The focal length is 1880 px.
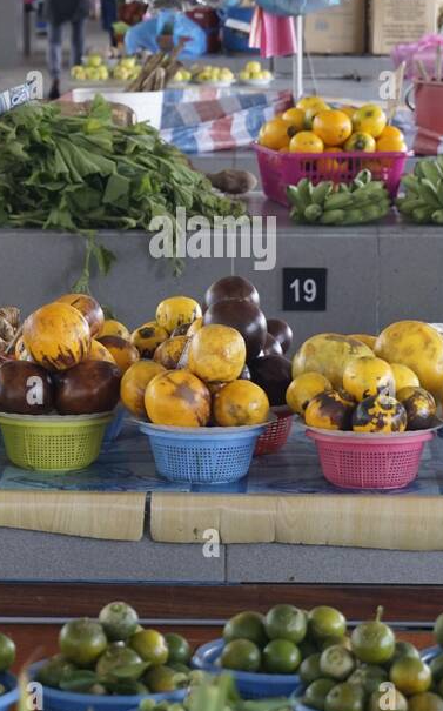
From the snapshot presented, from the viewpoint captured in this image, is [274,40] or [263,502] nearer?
[263,502]

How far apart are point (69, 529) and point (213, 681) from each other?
97cm

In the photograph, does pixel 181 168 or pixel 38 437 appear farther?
pixel 181 168

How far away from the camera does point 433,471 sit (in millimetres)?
3205

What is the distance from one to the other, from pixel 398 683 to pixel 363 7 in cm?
798

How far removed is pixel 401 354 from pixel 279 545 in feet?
1.31

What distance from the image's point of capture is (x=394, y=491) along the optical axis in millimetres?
3055

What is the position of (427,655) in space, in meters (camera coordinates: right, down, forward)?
(0.26, 0.38, 2.37)

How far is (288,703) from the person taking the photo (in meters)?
2.20

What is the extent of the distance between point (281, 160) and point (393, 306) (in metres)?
0.52

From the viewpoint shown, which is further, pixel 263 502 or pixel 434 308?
pixel 434 308

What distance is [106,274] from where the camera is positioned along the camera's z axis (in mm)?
5107

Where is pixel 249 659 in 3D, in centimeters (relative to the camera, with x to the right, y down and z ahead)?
(3, 38, 235)

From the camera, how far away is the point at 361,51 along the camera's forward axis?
9.97m

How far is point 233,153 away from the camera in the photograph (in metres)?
6.50

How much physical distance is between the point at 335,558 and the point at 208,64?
23.1 feet

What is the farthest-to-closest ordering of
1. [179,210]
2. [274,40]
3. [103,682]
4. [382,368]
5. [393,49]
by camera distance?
[393,49] > [274,40] > [179,210] > [382,368] > [103,682]

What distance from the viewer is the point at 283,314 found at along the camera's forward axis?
5.32 meters

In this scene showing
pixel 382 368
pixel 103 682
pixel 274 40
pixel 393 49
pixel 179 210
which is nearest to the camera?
pixel 103 682

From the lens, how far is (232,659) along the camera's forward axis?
2348 millimetres

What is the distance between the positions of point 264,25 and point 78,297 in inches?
179

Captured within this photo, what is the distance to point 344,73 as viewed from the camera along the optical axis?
948cm

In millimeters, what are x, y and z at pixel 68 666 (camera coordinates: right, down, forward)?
(-188, 383, 2327)
